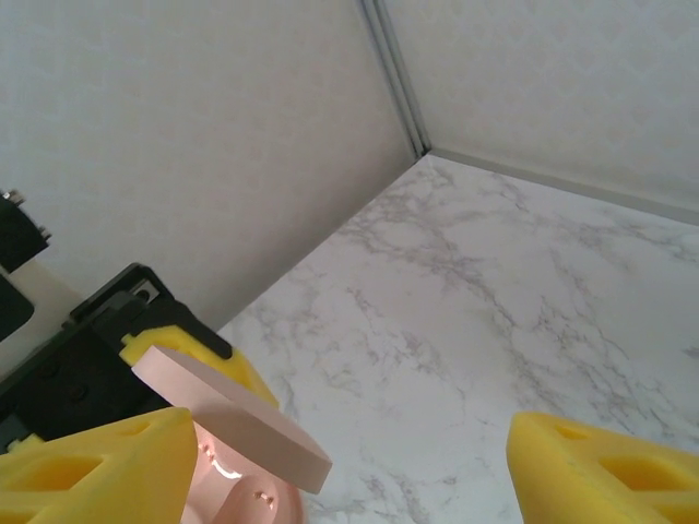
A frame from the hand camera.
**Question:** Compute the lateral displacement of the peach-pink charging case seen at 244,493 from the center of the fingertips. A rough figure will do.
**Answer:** left 1 inch

